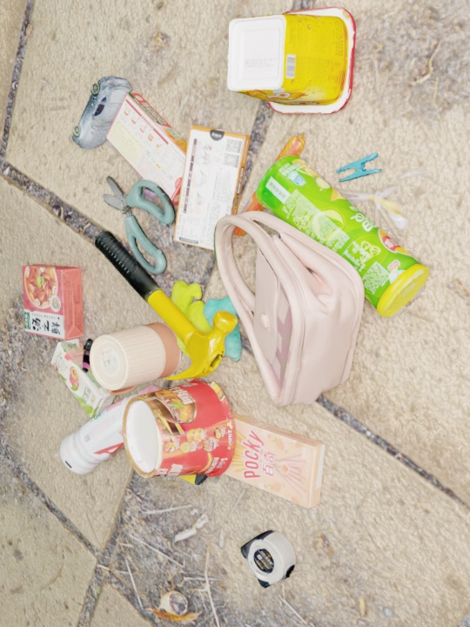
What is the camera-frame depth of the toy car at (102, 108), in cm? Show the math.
Opposite edges: (117, 76), (81, 147)
Actual span parallel to the image plane ≈ 11.4 cm
Apparent span = √((117 - 81)² + (147 - 76)²) = 80 px
Focal length ≈ 800 px
Distance from the camera = focal length × actual span / apparent span = 800 × 11.4 / 80 = 114.0 cm
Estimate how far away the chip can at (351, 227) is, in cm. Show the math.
Opposite edges: (269, 168), (411, 299)
Actual span parallel to the image plane ≈ 21.9 cm
Apparent span = √((411 - 269)² + (299 - 168)²) = 193 px
Distance from the camera = focal length × actual span / apparent span = 800 × 21.9 / 193 = 90.8 cm
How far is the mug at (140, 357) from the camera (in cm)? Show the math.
Opposite edges: (89, 370), (179, 347)
Actual span parallel to the image plane ≈ 13.2 cm
Apparent span = √((179 - 89)² + (370 - 347)²) = 93 px
Distance from the camera = focal length × actual span / apparent span = 800 × 13.2 / 93 = 113.5 cm
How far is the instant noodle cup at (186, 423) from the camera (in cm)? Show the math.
Opposite edges: (123, 428), (234, 428)
Actual span parallel to the image plane ≈ 15.0 cm
Apparent span = 234 - 123 = 111 px
Distance from the camera = focal length × actual span / apparent span = 800 × 15.0 / 111 = 108.1 cm
